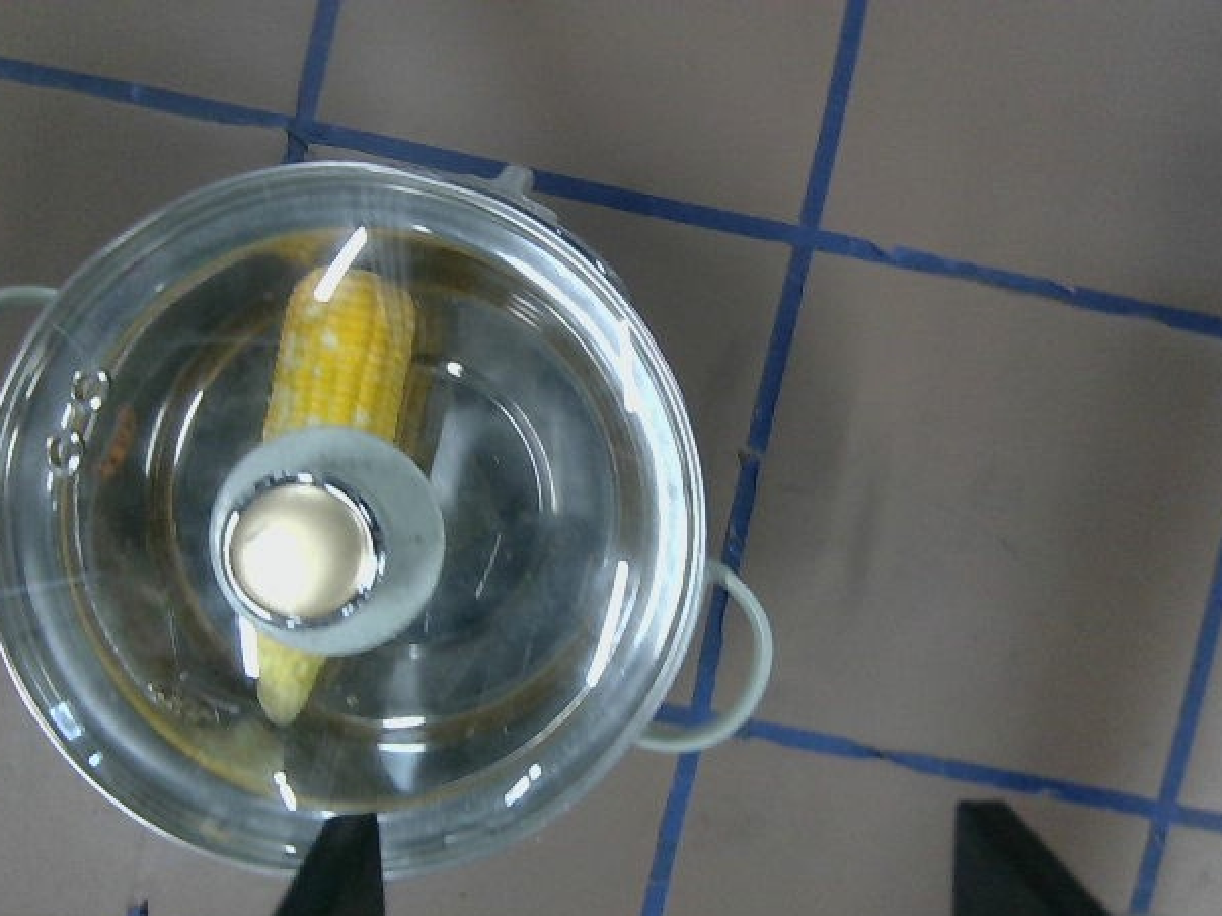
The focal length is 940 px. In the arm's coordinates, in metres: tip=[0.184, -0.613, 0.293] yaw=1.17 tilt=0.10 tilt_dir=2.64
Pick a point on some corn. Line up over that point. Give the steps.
Corn: at (347, 345)
Where the gripper would land: (624, 652)
Gap right in the image ≈ -0.100 m
Gap up in the image ≈ 0.113 m
Image right, in the arm's axes = (cos(yaw), sin(yaw)) = (cos(1.17), sin(1.17)) = (0.390, 0.921)
Image up, in the arm's axes = (-sin(yaw), cos(yaw)) = (-0.921, 0.390)
Move = gap right * image right + gap up * image up = -0.100 * (0.390, 0.921) + 0.113 * (-0.921, 0.390) = (-0.143, -0.048) m
Target = tip + move = (0.184, -0.613) + (-0.143, -0.048) = (0.041, -0.661) m
Distance to move = sqrt((-0.143)^2 + (-0.048)^2) = 0.151 m
Lined up before the move (within 0.02 m)? 0.151 >= 0.02, so no
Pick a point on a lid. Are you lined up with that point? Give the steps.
Lid: at (341, 505)
Where the gripper would land: (624, 652)
Gap right in the image ≈ -0.079 m
Gap up in the image ≈ 0.054 m
Image right, in the arm's axes = (cos(yaw), sin(yaw)) = (cos(1.17), sin(1.17)) = (0.390, 0.921)
Image up, in the arm's axes = (-sin(yaw), cos(yaw)) = (-0.921, 0.390)
Move = gap right * image right + gap up * image up = -0.079 * (0.390, 0.921) + 0.054 * (-0.921, 0.390) = (-0.081, -0.052) m
Target = tip + move = (0.184, -0.613) + (-0.081, -0.052) = (0.103, -0.665) m
Distance to move = sqrt((-0.081)^2 + (-0.052)^2) = 0.096 m
Lined up (within 0.02 m)? 0.096 >= 0.02, so no
